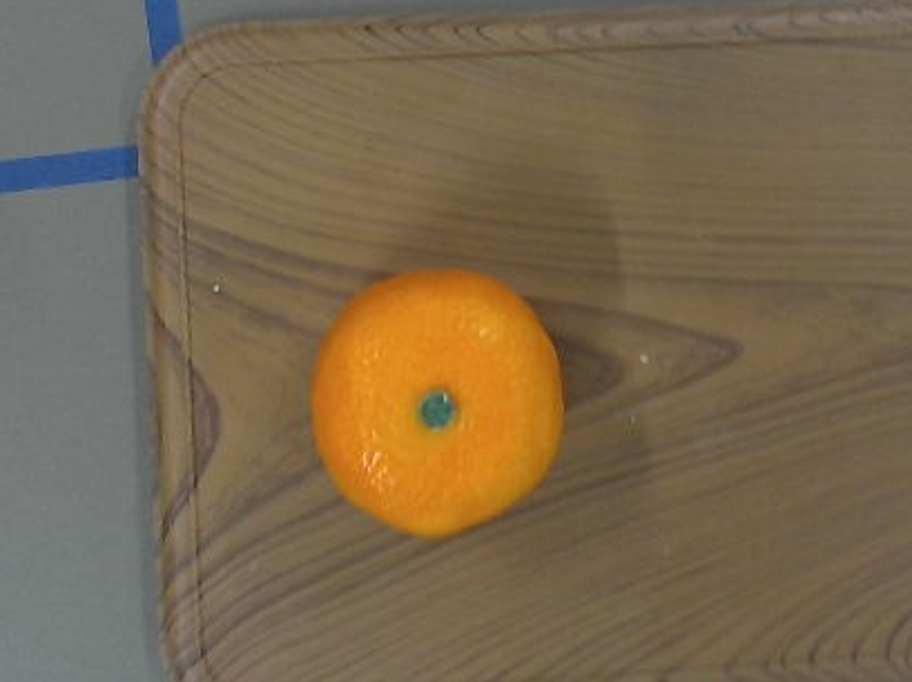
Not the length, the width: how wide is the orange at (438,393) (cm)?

6.6 centimeters wide.

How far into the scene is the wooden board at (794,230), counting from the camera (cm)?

It's about 32.7 centimeters away.

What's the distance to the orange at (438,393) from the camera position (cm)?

I'd say 26.6 centimeters.

